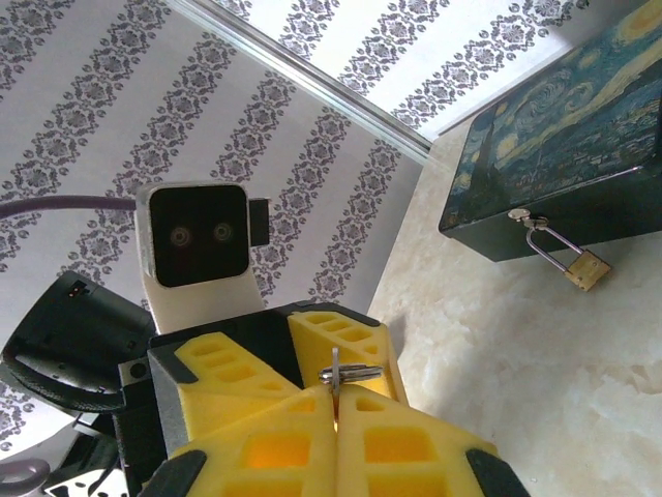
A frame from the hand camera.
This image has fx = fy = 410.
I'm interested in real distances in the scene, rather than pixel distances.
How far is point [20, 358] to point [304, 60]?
roughly 0.774 m
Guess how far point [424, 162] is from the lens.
roughly 0.927 m
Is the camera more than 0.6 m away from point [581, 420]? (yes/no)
no
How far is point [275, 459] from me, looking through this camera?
roughly 0.073 m
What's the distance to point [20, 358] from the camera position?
roughly 0.202 m
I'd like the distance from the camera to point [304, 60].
roughly 0.830 m
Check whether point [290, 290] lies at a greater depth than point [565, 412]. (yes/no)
yes
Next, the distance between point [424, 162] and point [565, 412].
roughly 0.682 m
